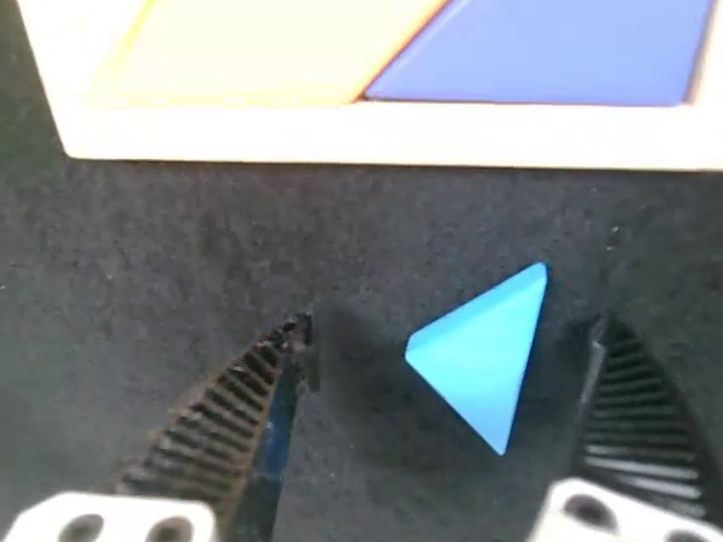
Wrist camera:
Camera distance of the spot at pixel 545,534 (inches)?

2.9 in.

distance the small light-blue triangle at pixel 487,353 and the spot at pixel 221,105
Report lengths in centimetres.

7.5 cm.

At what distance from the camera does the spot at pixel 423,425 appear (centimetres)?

14.4 cm.

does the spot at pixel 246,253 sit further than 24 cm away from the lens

No.

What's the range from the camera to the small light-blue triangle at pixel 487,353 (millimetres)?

120 mm.

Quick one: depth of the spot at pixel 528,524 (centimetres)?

15.8 cm.

